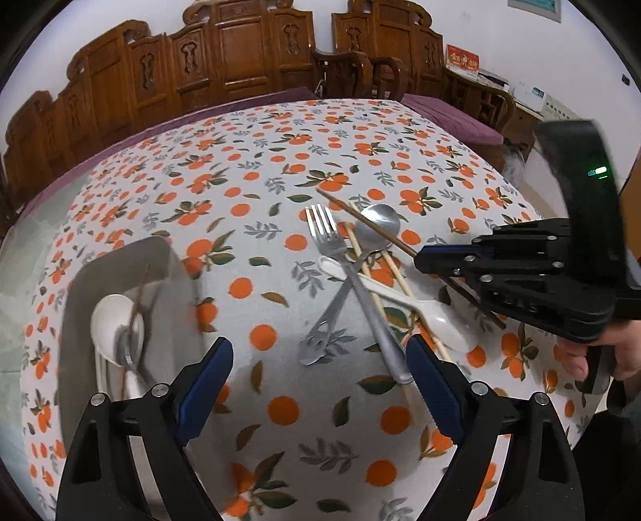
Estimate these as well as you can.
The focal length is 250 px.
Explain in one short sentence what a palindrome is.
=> A palindrome is a word or phrase that reads the same forwards and backwards.
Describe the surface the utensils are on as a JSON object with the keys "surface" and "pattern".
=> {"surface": "table covered with a tablecloth", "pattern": "oranges and green leaves on white"}
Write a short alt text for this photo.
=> Cutlery on a fruit-patterned tablecloth
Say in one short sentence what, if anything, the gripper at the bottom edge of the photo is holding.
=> The gripper at the bottom edge is open and isn't holding anything.
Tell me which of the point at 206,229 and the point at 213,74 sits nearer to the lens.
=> point at 206,229
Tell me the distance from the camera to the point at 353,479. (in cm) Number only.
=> 11.9
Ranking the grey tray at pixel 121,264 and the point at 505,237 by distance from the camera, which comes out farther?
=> grey tray at pixel 121,264
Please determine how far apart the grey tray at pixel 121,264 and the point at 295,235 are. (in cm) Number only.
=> 17.0
